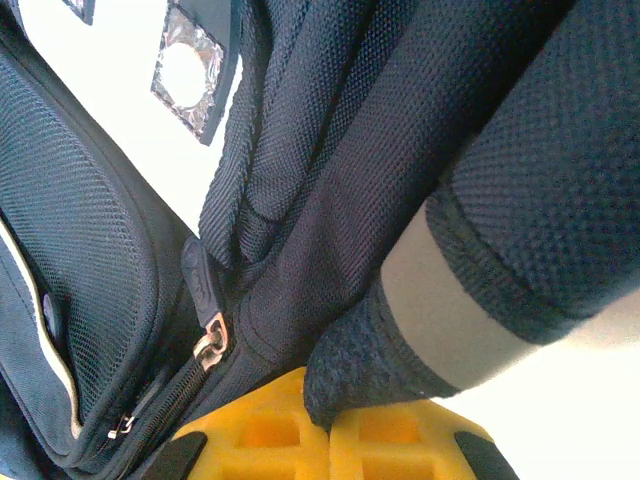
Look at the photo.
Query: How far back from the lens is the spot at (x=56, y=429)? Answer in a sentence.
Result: The spot at (x=56, y=429) sits 6.4 inches from the camera.
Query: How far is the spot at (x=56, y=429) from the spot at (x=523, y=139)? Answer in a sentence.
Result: The distance separating the spot at (x=56, y=429) and the spot at (x=523, y=139) is roughly 7.8 inches.
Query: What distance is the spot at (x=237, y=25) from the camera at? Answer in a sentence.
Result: The distance between the camera and the spot at (x=237, y=25) comes out to 3.2 inches.
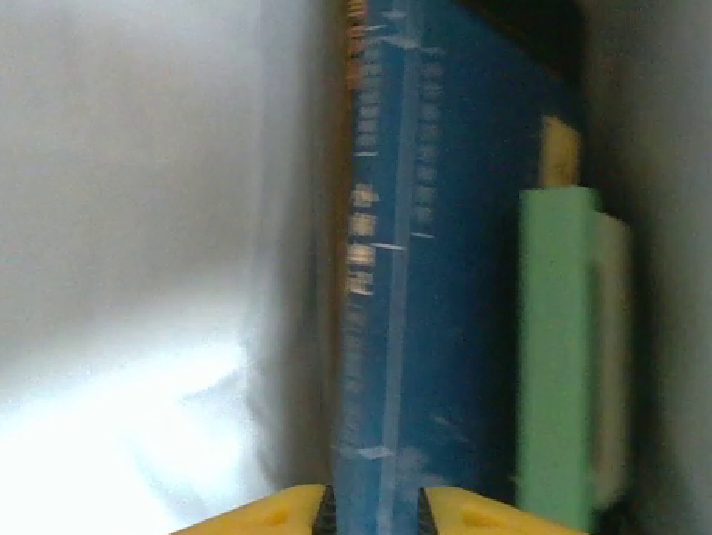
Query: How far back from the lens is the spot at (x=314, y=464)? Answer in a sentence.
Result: The spot at (x=314, y=464) sits 8.4 inches from the camera.
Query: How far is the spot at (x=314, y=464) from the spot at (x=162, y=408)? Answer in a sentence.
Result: The distance separating the spot at (x=314, y=464) and the spot at (x=162, y=408) is roughly 2.5 inches.
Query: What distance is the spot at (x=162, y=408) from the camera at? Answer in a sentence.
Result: The distance between the camera and the spot at (x=162, y=408) comes out to 6.9 inches.
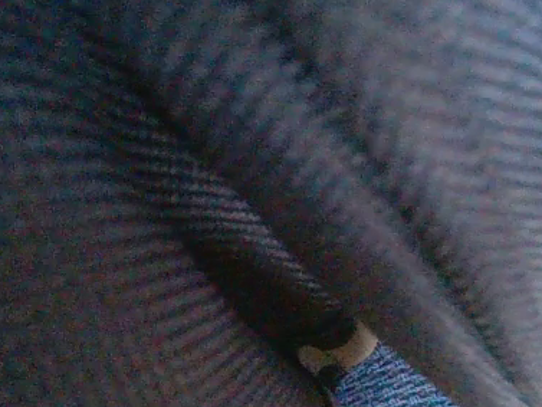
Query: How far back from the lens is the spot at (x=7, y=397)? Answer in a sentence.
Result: The spot at (x=7, y=397) sits 1.6 inches from the camera.
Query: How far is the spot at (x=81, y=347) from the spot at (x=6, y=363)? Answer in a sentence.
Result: The distance separating the spot at (x=81, y=347) and the spot at (x=6, y=363) is roughly 0.2 inches.
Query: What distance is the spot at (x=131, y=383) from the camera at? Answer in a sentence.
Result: The distance between the camera and the spot at (x=131, y=383) comes out to 1.8 inches.
